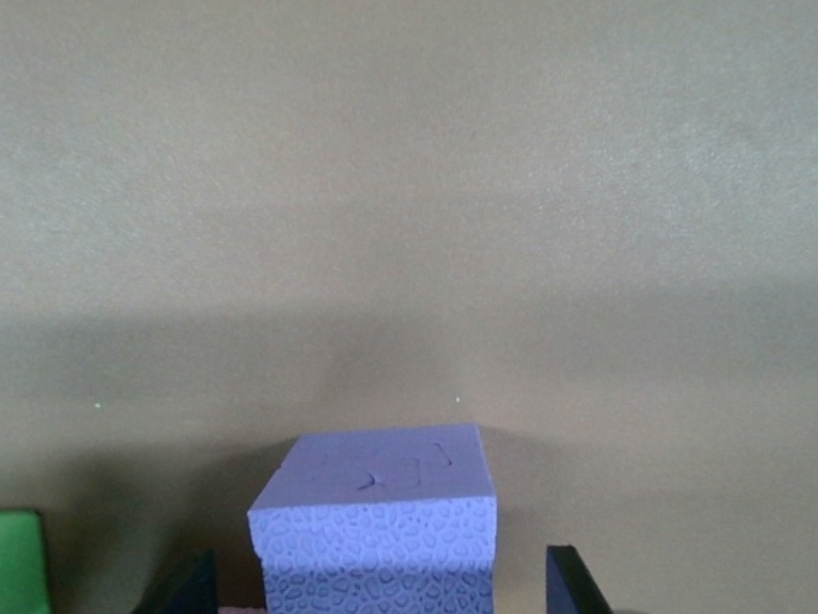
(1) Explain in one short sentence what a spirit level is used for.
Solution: A spirit level is used to check whether a surface is perfectly horizontal or vertical.
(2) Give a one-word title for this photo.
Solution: Block
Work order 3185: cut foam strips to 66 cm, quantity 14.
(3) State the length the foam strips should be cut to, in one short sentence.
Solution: The foam strips should be cut to 66 cm.
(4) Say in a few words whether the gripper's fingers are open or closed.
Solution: Open, spread apart
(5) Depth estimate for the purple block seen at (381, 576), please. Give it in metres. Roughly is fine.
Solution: 0.13 m.
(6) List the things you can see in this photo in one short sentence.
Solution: A purple textured block, part of a green object and two dark gripper fingertips are seen against a plain brownish-grey surface.
